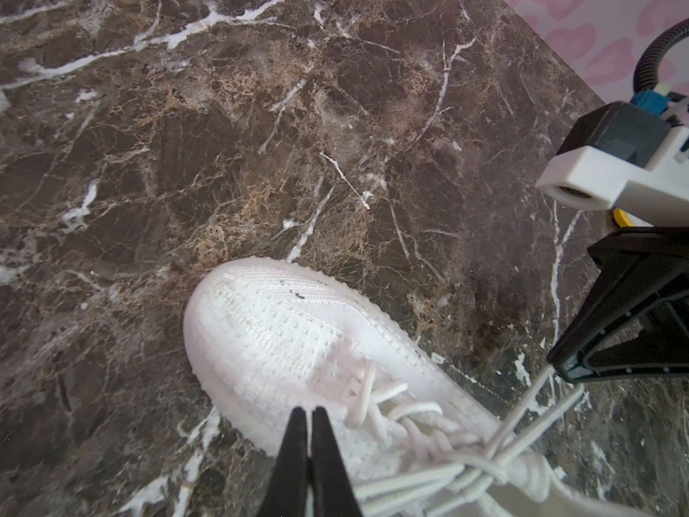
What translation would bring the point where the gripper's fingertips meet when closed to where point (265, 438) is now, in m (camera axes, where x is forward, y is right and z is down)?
(0.040, -0.024, 0.028)

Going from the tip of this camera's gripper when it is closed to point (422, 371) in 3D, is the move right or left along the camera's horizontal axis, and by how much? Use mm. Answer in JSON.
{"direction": "right", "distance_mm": 56}

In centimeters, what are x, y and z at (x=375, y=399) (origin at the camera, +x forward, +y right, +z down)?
(13.8, 1.3, 6.1)

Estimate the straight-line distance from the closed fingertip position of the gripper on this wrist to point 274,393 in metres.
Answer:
0.043

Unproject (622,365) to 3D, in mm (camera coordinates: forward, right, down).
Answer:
(195, 163, 59)

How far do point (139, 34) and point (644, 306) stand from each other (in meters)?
0.352

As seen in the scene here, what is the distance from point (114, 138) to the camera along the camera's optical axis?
6.30 inches

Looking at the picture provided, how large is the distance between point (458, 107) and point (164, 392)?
0.345 metres

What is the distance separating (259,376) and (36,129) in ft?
0.594

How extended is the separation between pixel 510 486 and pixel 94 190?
245 mm

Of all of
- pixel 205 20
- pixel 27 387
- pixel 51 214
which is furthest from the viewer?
pixel 205 20

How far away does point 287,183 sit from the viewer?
0.203 metres

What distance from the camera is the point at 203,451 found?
0.139 metres

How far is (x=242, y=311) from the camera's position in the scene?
139 mm

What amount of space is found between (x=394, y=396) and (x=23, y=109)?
250 mm

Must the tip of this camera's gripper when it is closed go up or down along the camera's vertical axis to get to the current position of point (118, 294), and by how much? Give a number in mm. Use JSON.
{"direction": "up", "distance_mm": 33}

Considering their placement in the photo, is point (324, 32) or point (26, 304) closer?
point (26, 304)

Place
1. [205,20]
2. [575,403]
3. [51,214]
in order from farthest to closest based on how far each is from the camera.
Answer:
[575,403] > [205,20] > [51,214]

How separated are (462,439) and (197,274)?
155mm

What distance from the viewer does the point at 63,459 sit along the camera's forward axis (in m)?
0.114

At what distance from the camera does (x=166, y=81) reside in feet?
0.606

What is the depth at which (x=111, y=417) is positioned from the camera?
126 mm

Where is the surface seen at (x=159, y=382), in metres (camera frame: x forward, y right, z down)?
(0.138, -0.095, 0.060)

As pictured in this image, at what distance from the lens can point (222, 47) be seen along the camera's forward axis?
21.2cm

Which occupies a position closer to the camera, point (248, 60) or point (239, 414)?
point (239, 414)

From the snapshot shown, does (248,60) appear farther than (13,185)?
Yes

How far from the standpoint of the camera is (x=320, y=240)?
0.664 ft
